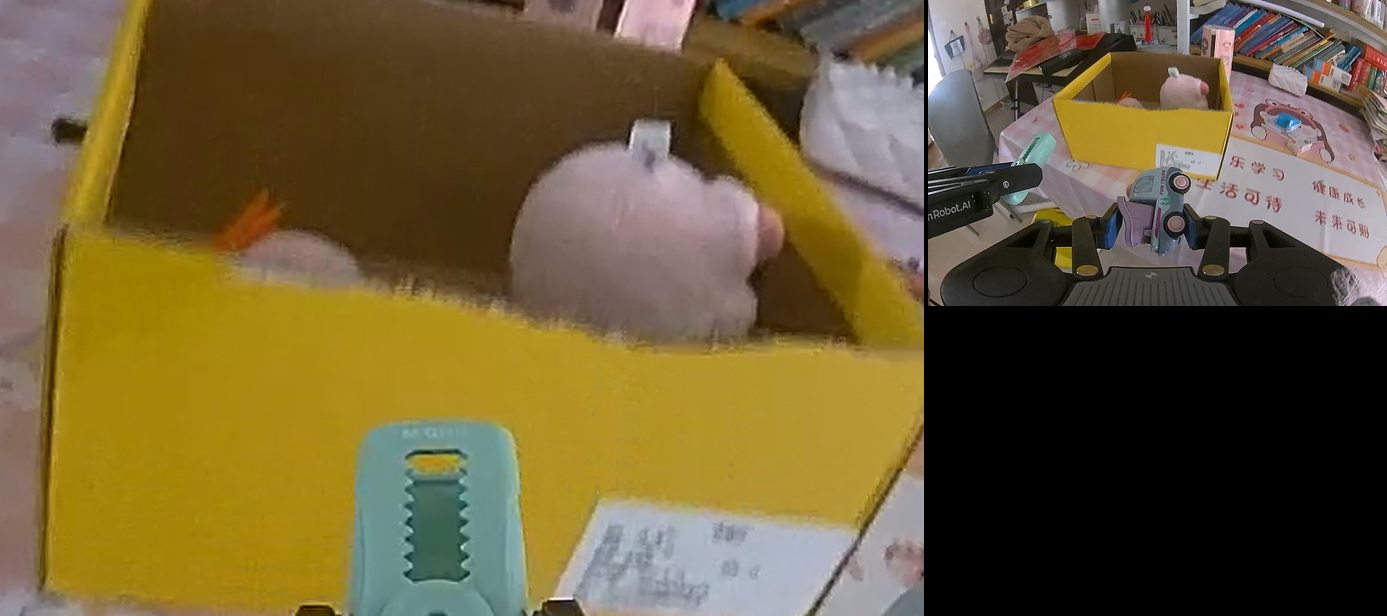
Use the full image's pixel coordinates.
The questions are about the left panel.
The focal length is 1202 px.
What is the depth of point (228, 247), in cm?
41.8
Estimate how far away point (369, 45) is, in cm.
46.1
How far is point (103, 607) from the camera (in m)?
0.320
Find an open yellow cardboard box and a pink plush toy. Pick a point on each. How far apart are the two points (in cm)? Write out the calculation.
Open yellow cardboard box: pixel (259, 414), depth ≈ 28.8 cm
Pink plush toy: pixel (647, 241), depth ≈ 35.5 cm
Difference in the image plane ≈ 11.5 cm
Depth difference = 35.5 - 28.8 = 6.7 cm
Distance = √(difference in the image plane² + depth difference²) = √(11.5² + 6.7²) = 13.3 cm
